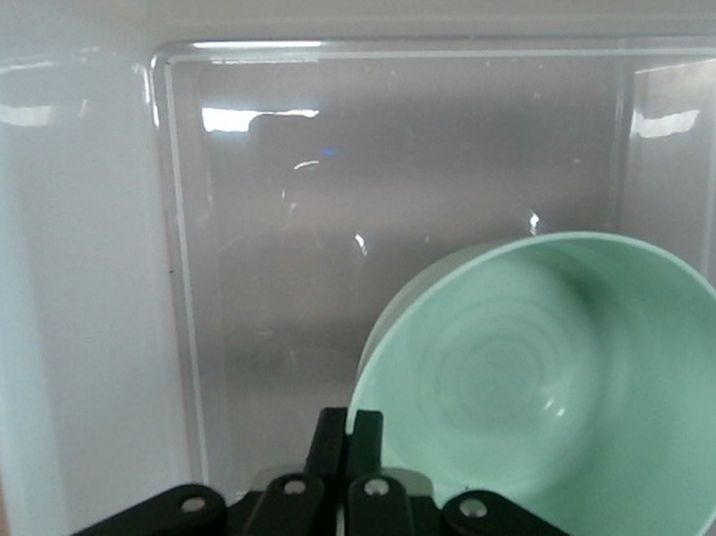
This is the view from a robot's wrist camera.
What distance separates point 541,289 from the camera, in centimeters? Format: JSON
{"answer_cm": 20.3}
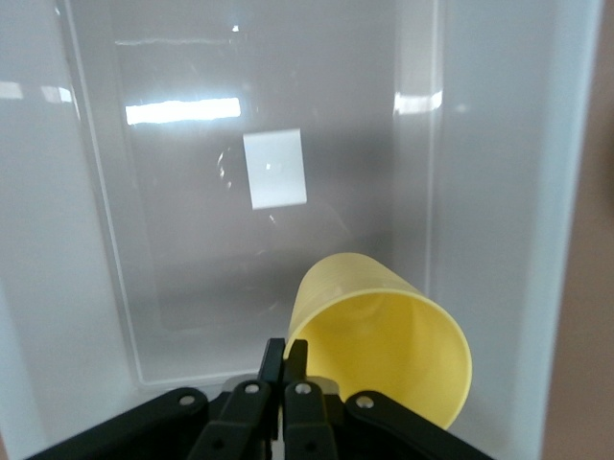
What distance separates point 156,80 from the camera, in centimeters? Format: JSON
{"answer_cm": 21.5}
